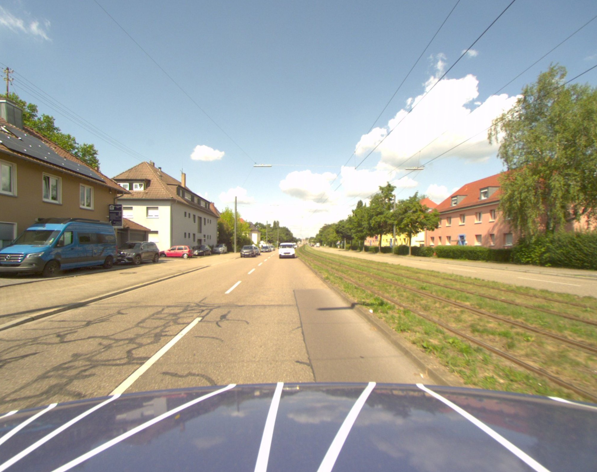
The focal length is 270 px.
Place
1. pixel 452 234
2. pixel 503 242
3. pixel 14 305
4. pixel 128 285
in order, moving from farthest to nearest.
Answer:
pixel 452 234
pixel 503 242
pixel 128 285
pixel 14 305

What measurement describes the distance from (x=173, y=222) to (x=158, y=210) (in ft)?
7.26

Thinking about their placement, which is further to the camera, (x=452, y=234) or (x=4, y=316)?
(x=452, y=234)

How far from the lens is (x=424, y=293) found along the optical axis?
10448mm

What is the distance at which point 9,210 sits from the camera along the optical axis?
39.6ft

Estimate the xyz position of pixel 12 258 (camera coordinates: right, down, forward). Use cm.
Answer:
(-1151, 89, 1011)

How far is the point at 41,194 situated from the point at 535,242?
34252mm

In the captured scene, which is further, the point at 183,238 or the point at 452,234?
the point at 452,234

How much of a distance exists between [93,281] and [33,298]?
3952 millimetres

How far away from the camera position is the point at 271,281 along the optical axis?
39.6 feet

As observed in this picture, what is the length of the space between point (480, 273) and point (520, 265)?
6.69 metres

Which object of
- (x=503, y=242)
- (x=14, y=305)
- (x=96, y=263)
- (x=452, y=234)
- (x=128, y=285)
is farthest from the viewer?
(x=452, y=234)

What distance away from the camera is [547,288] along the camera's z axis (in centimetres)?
1322

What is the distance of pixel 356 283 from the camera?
13.0 meters

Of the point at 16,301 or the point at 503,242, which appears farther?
the point at 503,242

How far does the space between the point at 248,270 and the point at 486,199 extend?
33.4 m

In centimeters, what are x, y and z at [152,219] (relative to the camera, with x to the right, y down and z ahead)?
(-1689, -185, 3015)

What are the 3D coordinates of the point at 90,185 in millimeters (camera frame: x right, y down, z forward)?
(-14119, -3398, 17542)

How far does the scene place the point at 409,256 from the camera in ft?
150

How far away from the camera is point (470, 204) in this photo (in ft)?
126

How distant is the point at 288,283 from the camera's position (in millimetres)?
12816

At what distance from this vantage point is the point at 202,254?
109ft

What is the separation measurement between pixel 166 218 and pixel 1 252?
66.5 feet
